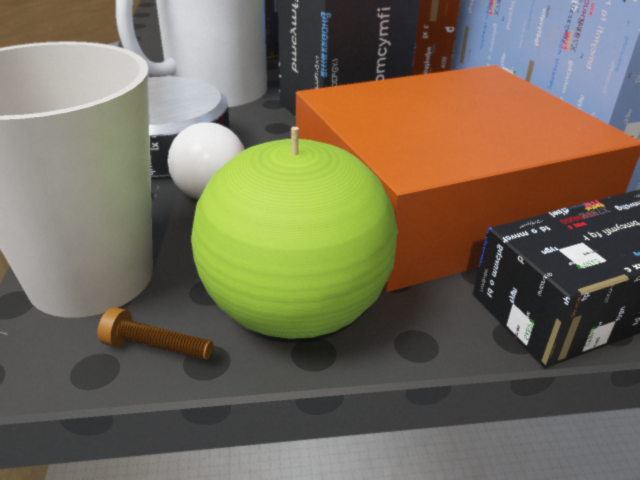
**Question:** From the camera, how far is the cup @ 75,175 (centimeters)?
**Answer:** 20.5

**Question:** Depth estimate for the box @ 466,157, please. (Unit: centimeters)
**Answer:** 26.3

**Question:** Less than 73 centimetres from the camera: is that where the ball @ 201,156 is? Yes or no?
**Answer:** Yes

